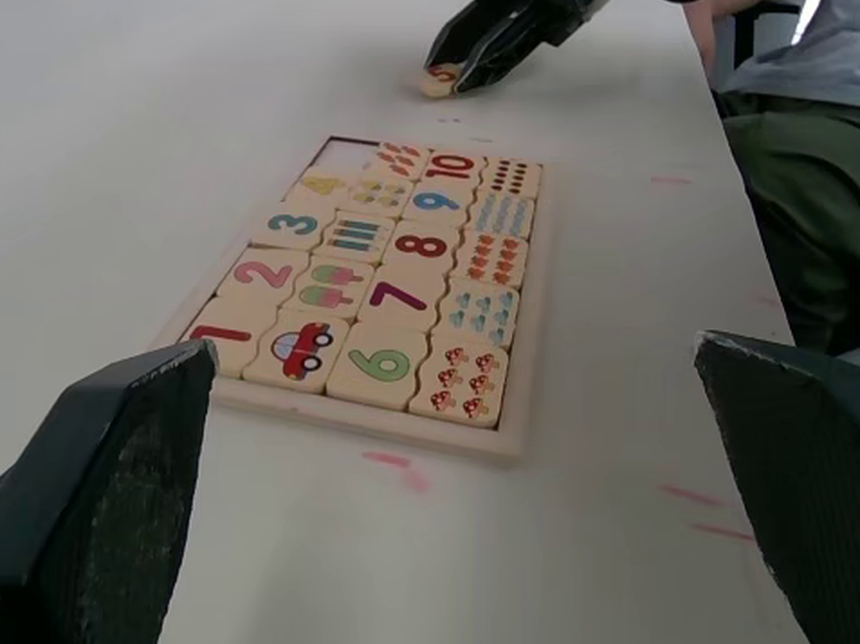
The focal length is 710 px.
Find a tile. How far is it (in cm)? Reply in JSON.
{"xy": [381, 358], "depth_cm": 24.0}
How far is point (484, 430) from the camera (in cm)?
21.8
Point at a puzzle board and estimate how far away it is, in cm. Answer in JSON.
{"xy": [374, 305], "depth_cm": 26.3}
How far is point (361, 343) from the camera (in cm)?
24.6
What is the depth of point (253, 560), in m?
0.181
